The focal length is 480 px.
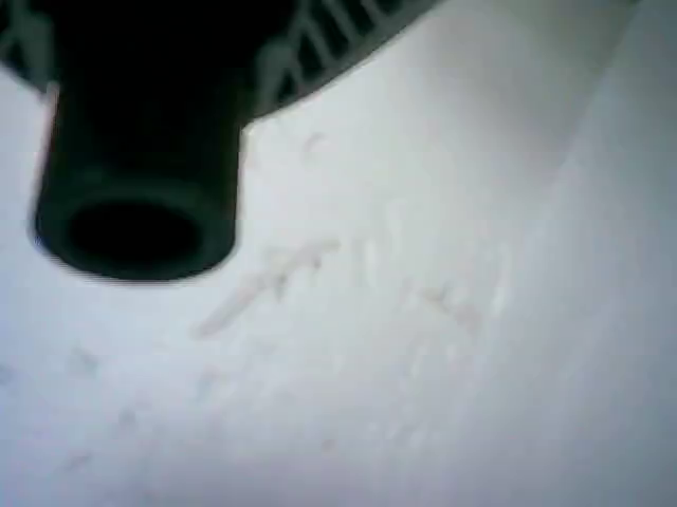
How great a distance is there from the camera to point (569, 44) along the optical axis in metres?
0.183

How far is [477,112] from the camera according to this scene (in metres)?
0.192

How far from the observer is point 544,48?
0.601ft

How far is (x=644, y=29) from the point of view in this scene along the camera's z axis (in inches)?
7.20

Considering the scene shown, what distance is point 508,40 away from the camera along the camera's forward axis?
0.182 meters

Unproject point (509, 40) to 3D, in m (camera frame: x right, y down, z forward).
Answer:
(0.060, -0.081, 0.182)

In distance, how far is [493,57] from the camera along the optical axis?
0.184 meters

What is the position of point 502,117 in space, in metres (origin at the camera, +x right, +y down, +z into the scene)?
(0.061, -0.055, 0.192)

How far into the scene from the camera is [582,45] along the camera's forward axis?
0.184 metres

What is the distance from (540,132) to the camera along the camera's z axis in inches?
7.66

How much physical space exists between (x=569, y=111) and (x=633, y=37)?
35 mm
